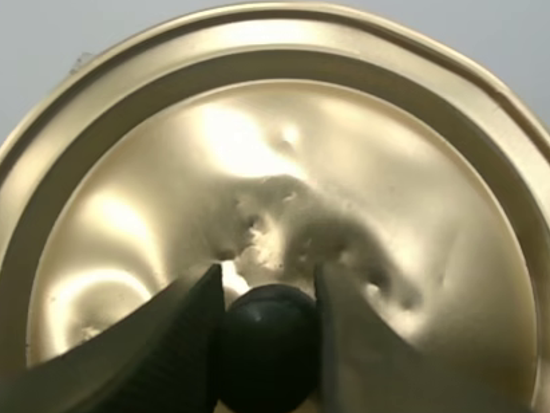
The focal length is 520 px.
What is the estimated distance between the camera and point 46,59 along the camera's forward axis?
0.320m

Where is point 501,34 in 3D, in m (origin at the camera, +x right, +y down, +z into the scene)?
(0.127, -0.097, 0.275)

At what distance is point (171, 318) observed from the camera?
0.329 ft

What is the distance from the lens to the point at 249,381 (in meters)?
0.123

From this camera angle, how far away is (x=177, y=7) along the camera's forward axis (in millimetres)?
308

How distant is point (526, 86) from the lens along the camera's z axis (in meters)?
0.269

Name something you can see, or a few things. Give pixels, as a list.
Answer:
- lid [279,189]

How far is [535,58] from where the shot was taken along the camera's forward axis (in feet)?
0.886

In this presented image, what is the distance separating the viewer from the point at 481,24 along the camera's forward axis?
0.910 feet

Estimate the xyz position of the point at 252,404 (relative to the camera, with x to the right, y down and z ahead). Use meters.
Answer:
(-0.005, 0.045, 0.123)

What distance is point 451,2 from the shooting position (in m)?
0.282
